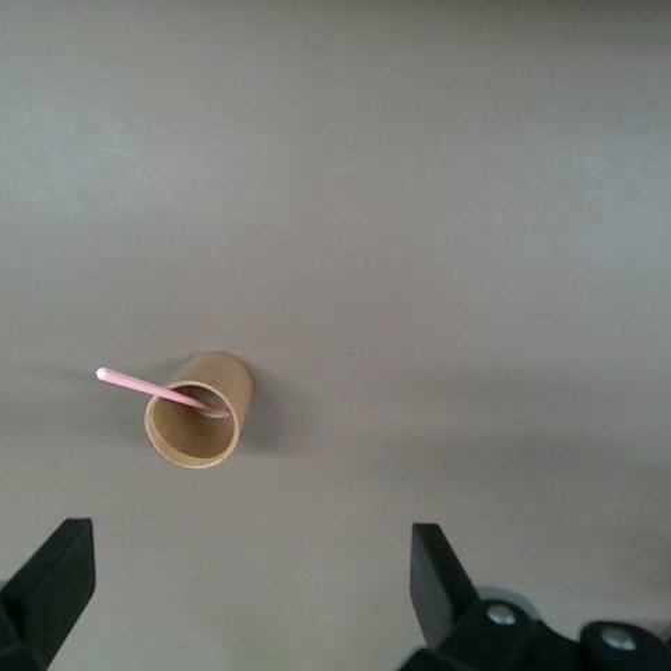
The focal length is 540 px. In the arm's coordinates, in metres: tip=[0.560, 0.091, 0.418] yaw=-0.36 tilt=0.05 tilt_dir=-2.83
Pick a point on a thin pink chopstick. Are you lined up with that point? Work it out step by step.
Thin pink chopstick: at (144, 387)
Going straight down, the gripper lands at: (293, 336)
Gap right in the picture ≈ -0.112 m
Gap up in the picture ≈ -0.017 m
Picture right, in the arm's axes = (cos(yaw), sin(yaw)) = (cos(-0.36), sin(-0.36)) = (0.936, -0.352)
Picture up, in the arm's axes = (-sin(yaw), cos(yaw)) = (0.352, 0.936)
Move = gap right × picture right + gap up × picture up = -0.112 × (0.936, -0.352) + (-0.017) × (0.352, 0.936) = (-0.111, 0.024) m
Target = tip + move = (0.560, 0.091) + (-0.111, 0.024) = (0.449, 0.115) m
Distance to move = √((-0.111)² + 0.024²) = 0.114 m
Lined up (within 0.02 m)? 0.114 ≥ 0.02, so no
